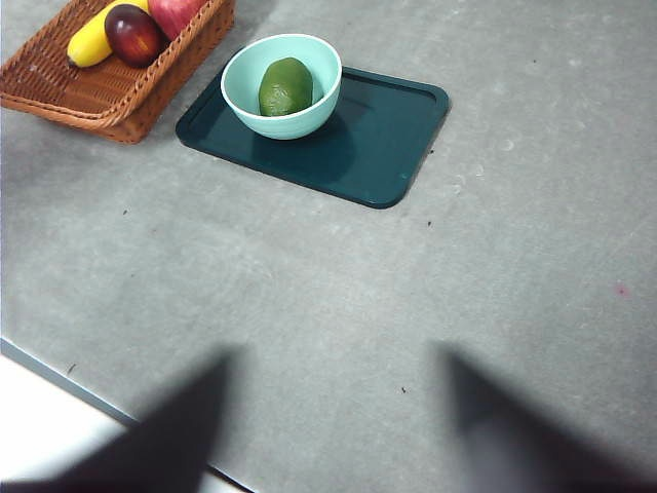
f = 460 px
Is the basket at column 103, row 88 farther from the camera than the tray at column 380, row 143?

Yes

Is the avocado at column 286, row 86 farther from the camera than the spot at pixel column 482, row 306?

Yes

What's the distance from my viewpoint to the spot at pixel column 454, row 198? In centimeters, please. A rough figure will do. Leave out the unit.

43

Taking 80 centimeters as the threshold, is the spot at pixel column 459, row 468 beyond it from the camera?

No

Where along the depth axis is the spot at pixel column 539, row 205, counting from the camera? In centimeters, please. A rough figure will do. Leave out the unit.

42

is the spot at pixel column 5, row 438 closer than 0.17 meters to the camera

No

